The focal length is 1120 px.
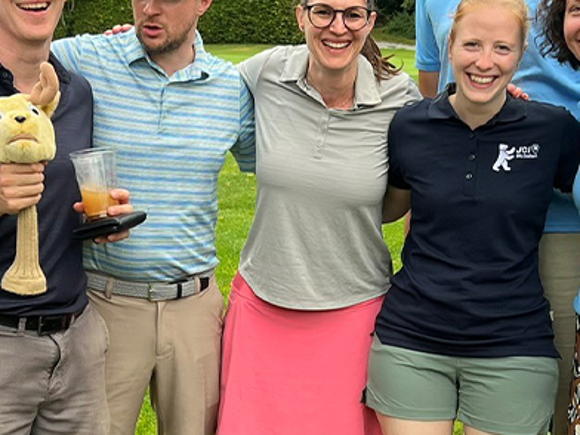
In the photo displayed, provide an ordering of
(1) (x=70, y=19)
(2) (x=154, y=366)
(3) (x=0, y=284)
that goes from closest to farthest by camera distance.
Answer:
(3) (x=0, y=284)
(2) (x=154, y=366)
(1) (x=70, y=19)

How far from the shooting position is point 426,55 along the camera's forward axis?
478 centimetres

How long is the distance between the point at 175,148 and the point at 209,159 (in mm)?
130

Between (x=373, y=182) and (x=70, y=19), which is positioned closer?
(x=373, y=182)

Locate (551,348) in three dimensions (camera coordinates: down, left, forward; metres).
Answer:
(0.46, -0.91, 3.95)

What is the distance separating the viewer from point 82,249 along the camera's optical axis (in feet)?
12.3

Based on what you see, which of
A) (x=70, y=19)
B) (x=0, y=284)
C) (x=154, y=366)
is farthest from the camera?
(x=70, y=19)

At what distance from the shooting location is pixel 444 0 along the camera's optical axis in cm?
455

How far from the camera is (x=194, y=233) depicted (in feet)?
13.4

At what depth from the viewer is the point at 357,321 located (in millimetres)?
4105

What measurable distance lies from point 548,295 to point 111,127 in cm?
169

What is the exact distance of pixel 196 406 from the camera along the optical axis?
4.20 meters

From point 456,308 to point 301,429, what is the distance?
0.76 meters

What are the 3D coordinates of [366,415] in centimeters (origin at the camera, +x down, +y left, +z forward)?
(73, -28, 415)

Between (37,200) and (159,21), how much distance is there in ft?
3.31

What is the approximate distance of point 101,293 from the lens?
13.3ft

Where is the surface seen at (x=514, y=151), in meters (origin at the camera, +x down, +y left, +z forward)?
(-0.22, -0.76, 3.87)

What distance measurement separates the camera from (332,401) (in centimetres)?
412

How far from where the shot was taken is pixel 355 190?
3999 mm

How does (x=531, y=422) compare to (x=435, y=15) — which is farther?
(x=435, y=15)

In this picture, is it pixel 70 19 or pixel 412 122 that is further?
pixel 70 19

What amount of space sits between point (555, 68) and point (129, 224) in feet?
5.80

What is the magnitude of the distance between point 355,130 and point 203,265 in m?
0.75
